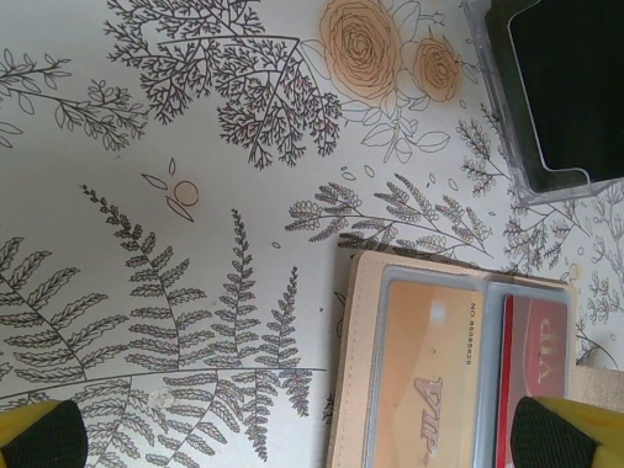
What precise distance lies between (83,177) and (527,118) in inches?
7.61

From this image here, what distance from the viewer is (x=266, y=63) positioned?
6.15 inches

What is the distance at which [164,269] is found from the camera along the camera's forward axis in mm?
133

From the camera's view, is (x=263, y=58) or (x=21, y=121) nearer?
(x=21, y=121)

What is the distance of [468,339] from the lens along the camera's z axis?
194mm

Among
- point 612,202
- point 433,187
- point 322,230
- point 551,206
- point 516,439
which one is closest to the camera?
point 516,439

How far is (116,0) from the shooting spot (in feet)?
0.422

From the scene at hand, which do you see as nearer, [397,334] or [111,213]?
[111,213]

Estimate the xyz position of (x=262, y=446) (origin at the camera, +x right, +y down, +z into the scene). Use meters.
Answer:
(-0.016, 0.067, 0.148)

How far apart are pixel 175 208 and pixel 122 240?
1.8 cm

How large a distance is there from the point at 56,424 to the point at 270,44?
0.414 ft

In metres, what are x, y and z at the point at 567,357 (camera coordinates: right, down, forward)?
(0.126, 0.061, 0.240)

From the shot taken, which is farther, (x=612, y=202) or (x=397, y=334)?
(x=612, y=202)

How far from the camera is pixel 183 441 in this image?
0.133 meters

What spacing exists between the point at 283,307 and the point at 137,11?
0.318 ft

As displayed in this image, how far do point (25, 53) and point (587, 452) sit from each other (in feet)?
0.466

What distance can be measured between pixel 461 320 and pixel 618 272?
16.3 centimetres

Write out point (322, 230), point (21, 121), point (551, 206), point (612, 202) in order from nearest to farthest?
1. point (21, 121)
2. point (322, 230)
3. point (551, 206)
4. point (612, 202)

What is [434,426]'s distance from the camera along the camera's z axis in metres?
0.181

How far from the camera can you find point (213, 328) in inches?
5.53

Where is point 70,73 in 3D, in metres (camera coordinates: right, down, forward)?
(-0.062, -0.041, 0.121)

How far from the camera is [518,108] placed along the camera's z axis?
22.8 cm

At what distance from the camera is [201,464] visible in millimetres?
136
